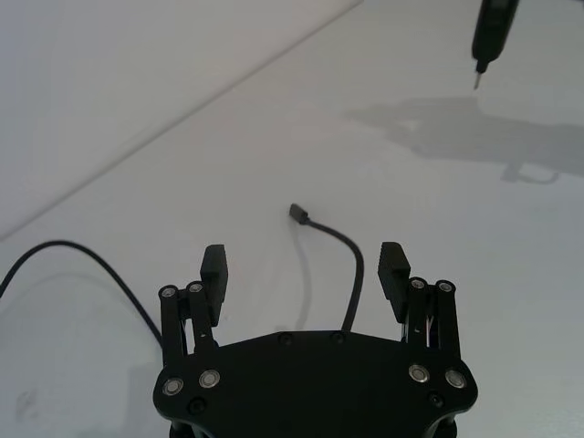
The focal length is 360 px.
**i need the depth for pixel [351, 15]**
roughly 70.4 cm

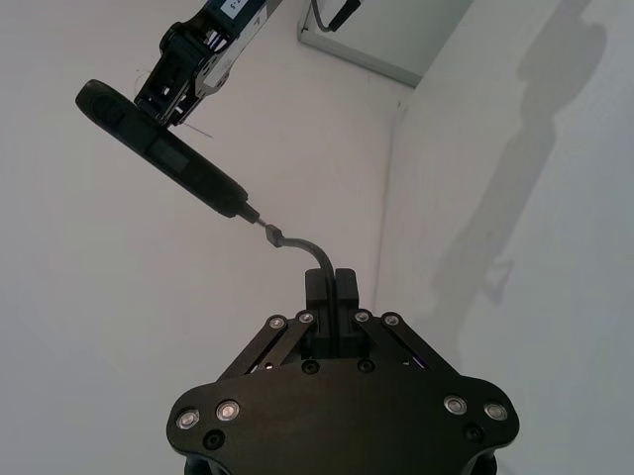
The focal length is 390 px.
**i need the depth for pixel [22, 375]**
roughly 45.7 cm

